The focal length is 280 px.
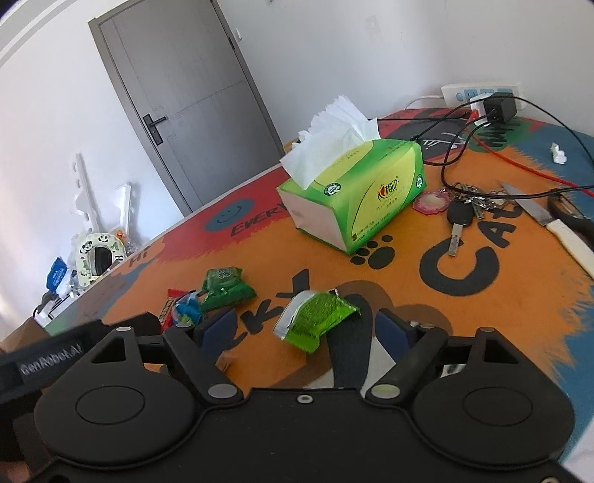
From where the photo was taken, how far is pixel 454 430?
0.132ft

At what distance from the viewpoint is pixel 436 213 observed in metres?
0.253

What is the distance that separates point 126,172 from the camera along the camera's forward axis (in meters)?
1.533

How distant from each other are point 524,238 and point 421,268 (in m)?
0.099

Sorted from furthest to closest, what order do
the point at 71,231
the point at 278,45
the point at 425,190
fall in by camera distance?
1. the point at 71,231
2. the point at 278,45
3. the point at 425,190

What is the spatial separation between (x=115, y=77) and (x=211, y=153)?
3.003 feet

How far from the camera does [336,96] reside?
0.970 meters

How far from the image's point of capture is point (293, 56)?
1030mm

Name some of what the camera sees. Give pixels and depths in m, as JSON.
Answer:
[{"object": "tissue box", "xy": [371, 193], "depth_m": 0.238}, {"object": "bright green packet", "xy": [316, 316], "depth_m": 0.181}]

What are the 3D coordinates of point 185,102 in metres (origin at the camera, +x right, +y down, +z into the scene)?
(-0.790, -0.946, 1.536)

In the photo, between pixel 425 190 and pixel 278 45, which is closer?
pixel 425 190

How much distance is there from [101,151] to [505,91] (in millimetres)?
2031

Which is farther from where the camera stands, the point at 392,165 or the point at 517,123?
the point at 517,123

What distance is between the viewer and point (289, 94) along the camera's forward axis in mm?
1327

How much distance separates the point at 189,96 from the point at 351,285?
1.838m

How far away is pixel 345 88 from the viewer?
2.908 ft

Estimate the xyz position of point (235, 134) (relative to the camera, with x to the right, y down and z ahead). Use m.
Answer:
(-0.478, -0.767, 1.771)

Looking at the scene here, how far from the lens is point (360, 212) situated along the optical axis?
0.238 m
